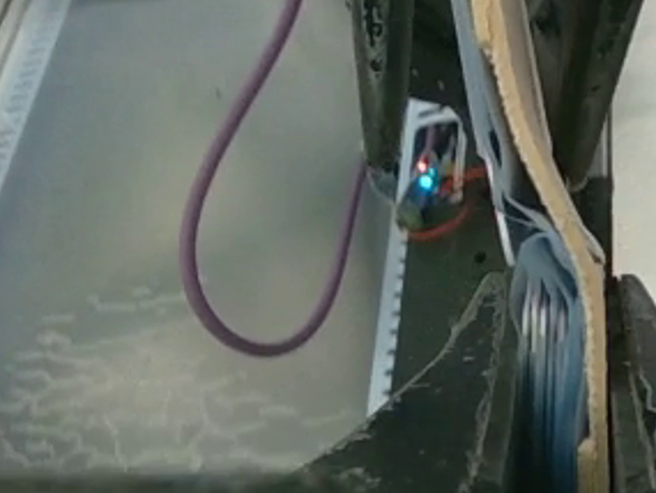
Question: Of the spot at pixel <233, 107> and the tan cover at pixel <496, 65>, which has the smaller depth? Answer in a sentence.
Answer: When the spot at pixel <233, 107> and the tan cover at pixel <496, 65> are compared by distance to the camera, the closer is the tan cover at pixel <496, 65>.

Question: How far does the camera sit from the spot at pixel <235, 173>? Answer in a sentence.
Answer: Measured from the camera, the spot at pixel <235, 173> is 66 cm away.

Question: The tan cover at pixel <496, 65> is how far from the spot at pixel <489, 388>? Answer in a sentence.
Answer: As the crow flies, the spot at pixel <489, 388> to the tan cover at pixel <496, 65> is 4 cm.

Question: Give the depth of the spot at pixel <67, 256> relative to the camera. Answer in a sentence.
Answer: From where the picture was taken, the spot at pixel <67, 256> is about 71 cm away.

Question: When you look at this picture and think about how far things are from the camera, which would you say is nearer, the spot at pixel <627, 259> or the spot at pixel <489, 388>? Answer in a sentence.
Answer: Of the spot at pixel <627, 259> and the spot at pixel <489, 388>, nearest the camera position is the spot at pixel <489, 388>.

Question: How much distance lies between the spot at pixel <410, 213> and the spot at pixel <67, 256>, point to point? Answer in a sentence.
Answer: distance from the spot at pixel <410, 213> to the spot at pixel <67, 256> is roughly 27 cm

